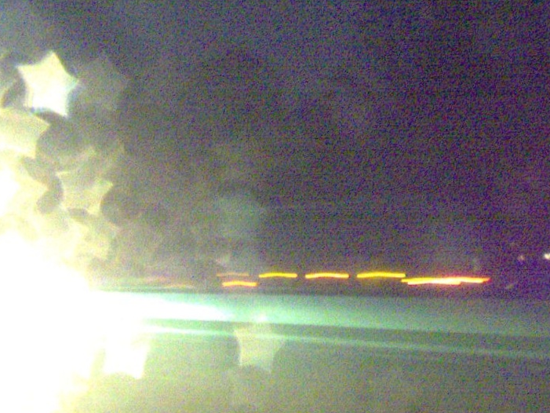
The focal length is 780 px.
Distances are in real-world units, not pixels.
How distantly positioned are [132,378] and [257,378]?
1.78m

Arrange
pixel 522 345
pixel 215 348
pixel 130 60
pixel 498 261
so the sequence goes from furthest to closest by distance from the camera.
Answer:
pixel 498 261, pixel 215 348, pixel 522 345, pixel 130 60

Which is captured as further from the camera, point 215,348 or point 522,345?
point 215,348

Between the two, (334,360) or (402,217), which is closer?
(334,360)

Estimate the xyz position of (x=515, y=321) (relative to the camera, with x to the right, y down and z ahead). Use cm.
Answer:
(395, 185, 1272)

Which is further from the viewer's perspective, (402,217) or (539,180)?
(539,180)

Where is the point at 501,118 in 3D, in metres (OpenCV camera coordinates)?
(17.28, -6.48, 59.91)

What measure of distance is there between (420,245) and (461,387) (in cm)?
1922

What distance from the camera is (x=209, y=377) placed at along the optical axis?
36.0ft

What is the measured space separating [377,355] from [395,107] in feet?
192

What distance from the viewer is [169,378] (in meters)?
10.9

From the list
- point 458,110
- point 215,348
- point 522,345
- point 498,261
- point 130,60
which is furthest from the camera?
point 458,110

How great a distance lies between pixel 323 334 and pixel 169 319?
16.2ft

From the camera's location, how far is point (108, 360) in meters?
13.3

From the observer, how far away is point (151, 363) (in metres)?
12.9

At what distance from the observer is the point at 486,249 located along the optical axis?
27.1 meters

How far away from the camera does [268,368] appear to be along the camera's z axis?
465 inches

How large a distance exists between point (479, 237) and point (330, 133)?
4654cm

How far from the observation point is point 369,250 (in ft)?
99.1

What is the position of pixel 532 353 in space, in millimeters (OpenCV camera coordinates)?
(4104, 2282, 12283)

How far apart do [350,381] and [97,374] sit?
3.85 metres

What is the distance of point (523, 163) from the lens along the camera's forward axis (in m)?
47.6

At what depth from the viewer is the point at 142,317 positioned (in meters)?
19.6
